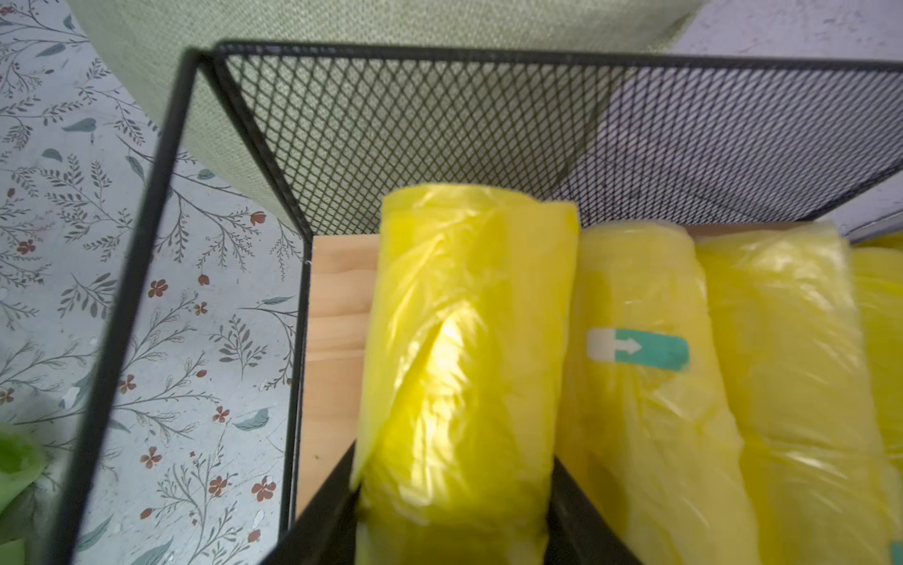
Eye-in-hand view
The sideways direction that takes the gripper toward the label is right.
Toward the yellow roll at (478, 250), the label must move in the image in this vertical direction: up.
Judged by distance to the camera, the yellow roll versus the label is closer.
